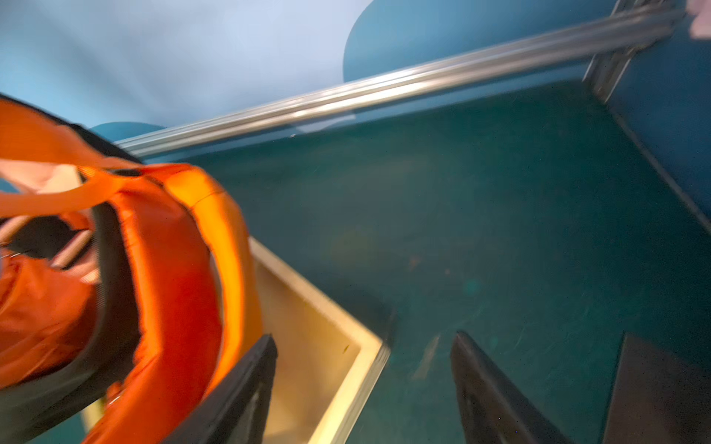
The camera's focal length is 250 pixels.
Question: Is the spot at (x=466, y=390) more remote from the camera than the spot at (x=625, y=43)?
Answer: Nope

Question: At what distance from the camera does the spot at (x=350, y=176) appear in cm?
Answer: 42.9 cm

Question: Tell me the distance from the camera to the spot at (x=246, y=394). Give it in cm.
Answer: 7.4 cm

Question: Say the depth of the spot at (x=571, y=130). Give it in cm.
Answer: 36.3 cm

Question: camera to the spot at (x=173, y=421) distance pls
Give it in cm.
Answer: 16.3 cm

